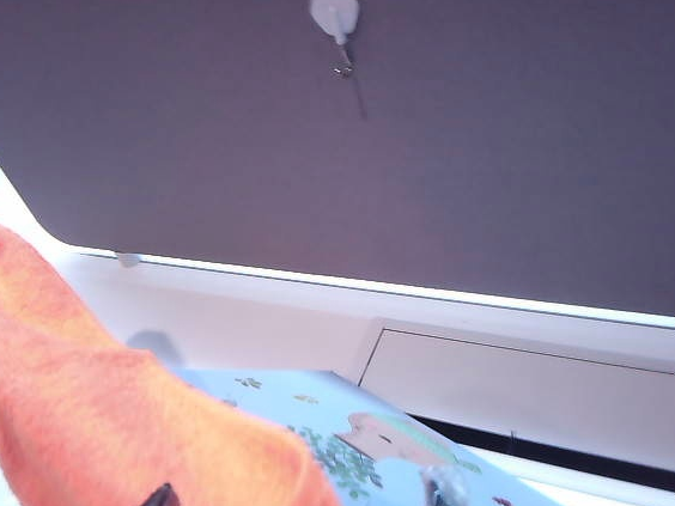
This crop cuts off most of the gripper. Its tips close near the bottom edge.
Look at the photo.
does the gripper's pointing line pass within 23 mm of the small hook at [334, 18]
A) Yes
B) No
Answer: B
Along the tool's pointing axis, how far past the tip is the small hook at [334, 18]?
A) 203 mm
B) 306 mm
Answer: B
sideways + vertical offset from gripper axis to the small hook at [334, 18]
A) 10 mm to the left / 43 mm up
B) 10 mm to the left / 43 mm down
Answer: A
